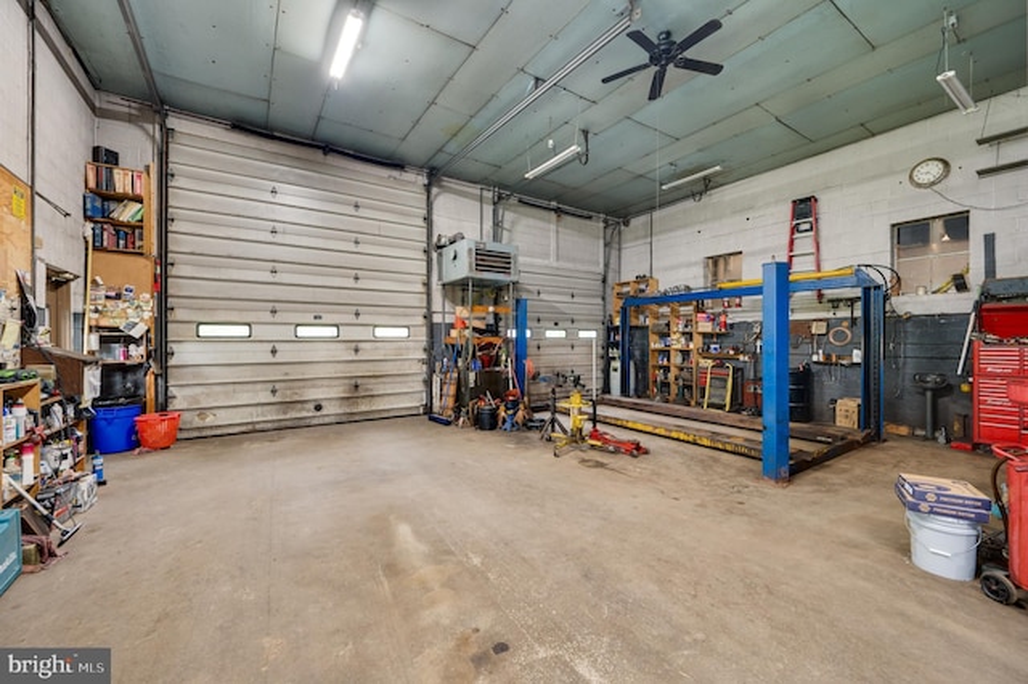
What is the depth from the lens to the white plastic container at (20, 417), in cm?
278.7
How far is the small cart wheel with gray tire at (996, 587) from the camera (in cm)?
211.5
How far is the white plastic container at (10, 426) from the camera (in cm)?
268.2
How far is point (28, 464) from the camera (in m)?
2.865
